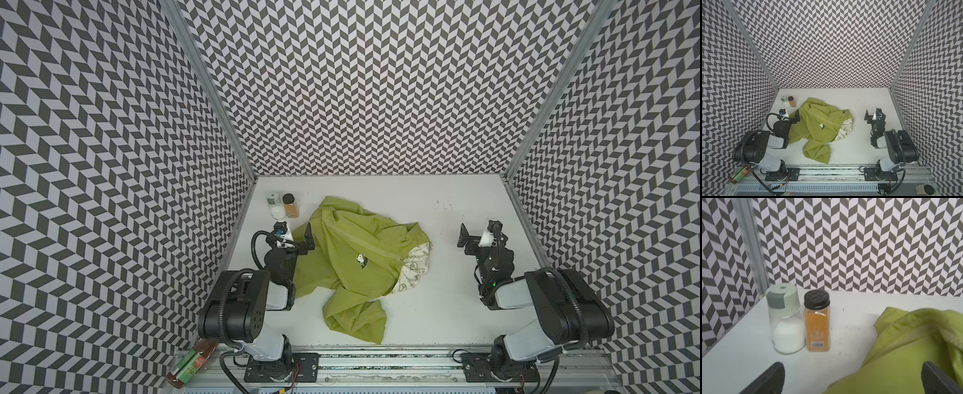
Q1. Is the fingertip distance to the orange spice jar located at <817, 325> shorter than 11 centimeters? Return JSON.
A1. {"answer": false}

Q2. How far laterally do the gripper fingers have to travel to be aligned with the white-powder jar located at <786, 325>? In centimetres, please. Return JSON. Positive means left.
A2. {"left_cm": 10.6}

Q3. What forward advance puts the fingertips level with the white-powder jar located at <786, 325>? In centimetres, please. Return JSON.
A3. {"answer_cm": 13.0}

